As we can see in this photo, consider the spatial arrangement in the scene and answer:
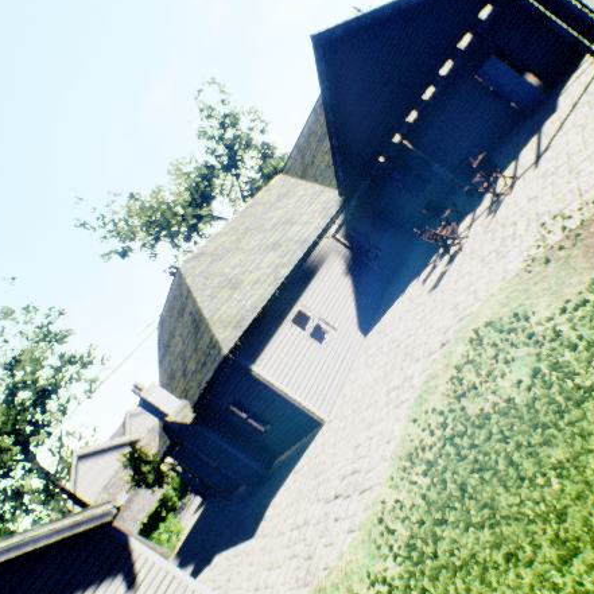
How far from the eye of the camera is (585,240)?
5.78 m

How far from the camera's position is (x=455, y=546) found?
4469 millimetres

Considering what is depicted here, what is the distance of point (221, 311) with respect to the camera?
47.5ft

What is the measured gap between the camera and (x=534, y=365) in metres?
5.10

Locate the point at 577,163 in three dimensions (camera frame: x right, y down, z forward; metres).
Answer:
(5.28, -2.51, 7.62)

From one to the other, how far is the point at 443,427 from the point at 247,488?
13.0 meters

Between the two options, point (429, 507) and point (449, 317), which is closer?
point (429, 507)

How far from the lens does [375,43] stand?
14782mm

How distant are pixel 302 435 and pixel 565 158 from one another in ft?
34.5

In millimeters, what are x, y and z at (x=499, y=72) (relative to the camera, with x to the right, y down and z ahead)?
(6614, -7359, 13252)

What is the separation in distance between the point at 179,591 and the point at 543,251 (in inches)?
379

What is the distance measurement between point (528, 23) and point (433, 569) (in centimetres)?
1494

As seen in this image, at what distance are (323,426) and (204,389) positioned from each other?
4160 millimetres

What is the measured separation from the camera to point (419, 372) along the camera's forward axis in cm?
841

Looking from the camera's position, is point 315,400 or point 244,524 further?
point 244,524

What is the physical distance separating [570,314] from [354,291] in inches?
438

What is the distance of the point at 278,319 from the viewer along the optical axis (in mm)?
13937

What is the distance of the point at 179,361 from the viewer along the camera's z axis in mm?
17984

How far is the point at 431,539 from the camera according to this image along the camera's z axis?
16.0 feet

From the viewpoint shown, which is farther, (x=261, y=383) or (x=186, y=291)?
(x=186, y=291)

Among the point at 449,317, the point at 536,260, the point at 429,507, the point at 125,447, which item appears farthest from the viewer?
the point at 125,447

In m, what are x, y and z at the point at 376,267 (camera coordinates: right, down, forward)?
(3.22, -1.21, 17.02)

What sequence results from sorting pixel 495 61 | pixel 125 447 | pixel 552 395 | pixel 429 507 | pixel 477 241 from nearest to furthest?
pixel 552 395 → pixel 429 507 → pixel 477 241 → pixel 495 61 → pixel 125 447
